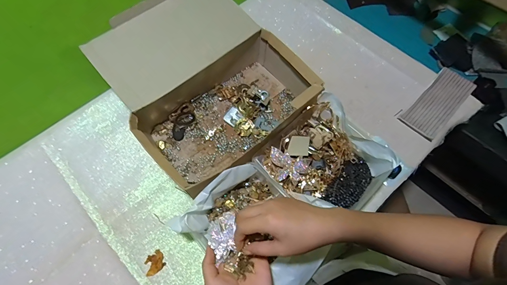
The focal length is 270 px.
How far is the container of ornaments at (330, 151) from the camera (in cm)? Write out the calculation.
Endpoints: (290, 131), (364, 205)
Real size ≈ 20.4 cm
Apparent size = sqrt((364 - 290)^2 + (205 - 131)^2) = 105 px
Distance from the camera = focal length * real size / apparent size = 270 * 20.4 / 105 = 52.5 cm
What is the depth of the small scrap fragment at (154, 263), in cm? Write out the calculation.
Endpoints: (146, 276), (165, 262)
Real size ≈ 4.2 cm
Apparent size = sqrt((165 - 146)^2 + (276 - 262)^2) = 24 px
Distance from the camera = focal length * real size / apparent size = 270 * 4.2 / 24 = 47.2 cm
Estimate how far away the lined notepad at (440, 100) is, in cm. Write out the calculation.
Endpoints: (459, 75), (412, 129)
Real size ≈ 16.1 cm
Apparent size = sqrt((459 - 412)^2 + (129 - 75)^2) = 72 px
Distance from the camera = focal length * real size / apparent size = 270 * 16.1 / 72 = 60.4 cm
